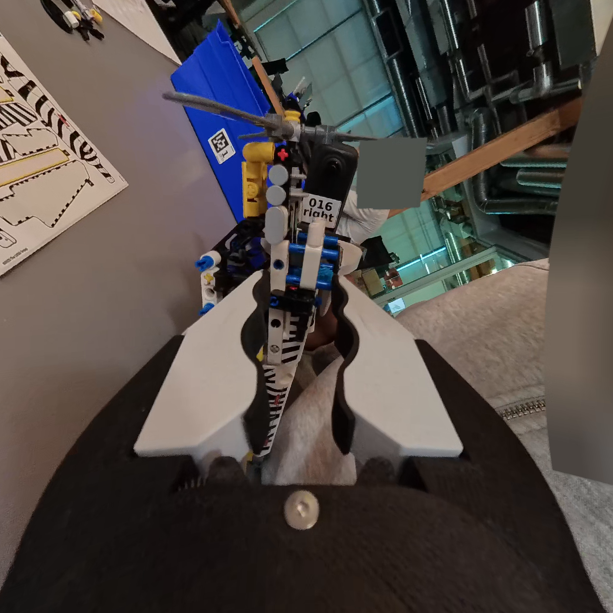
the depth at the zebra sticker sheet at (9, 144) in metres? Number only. 0.161
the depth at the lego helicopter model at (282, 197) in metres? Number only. 0.135
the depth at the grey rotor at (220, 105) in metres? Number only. 0.140
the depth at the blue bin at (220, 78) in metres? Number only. 0.414
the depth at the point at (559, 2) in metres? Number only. 1.888
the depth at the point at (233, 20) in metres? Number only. 3.036
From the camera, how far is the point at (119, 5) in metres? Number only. 0.378
